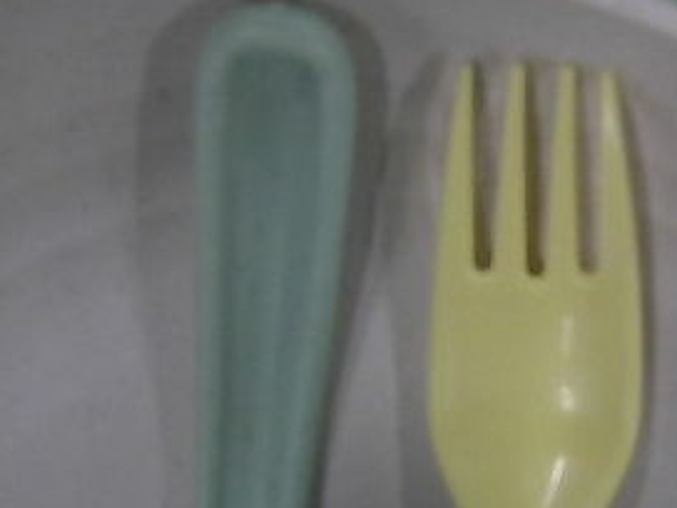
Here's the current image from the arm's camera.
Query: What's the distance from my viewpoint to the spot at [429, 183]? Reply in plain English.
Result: It's roughly 137 mm from the lens.
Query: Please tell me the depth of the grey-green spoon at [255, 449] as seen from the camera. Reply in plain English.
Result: 140 mm, roughly.
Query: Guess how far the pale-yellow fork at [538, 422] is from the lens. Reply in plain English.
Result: 134 mm, roughly.
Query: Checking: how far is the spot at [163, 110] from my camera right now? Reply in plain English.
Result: It's about 133 mm away.
